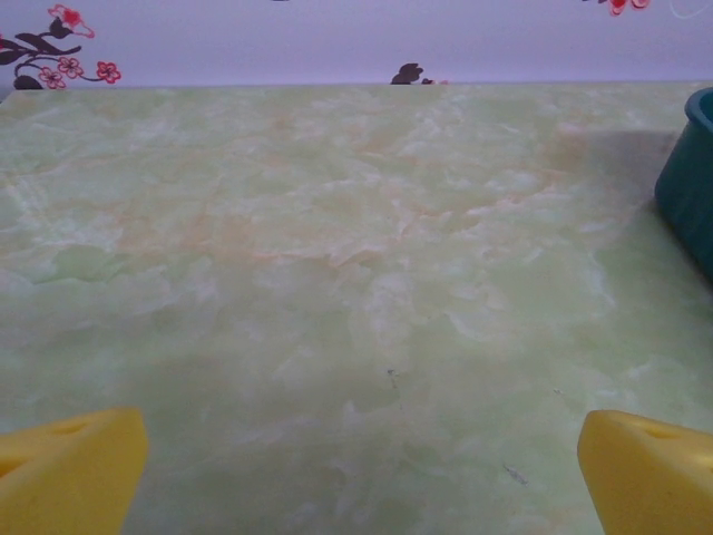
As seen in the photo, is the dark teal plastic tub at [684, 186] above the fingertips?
Yep.
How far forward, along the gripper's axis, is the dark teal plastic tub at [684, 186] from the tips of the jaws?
The dark teal plastic tub at [684, 186] is 0.177 metres ahead.
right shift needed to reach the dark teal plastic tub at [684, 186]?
Yep.
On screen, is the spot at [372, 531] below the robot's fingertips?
Yep.
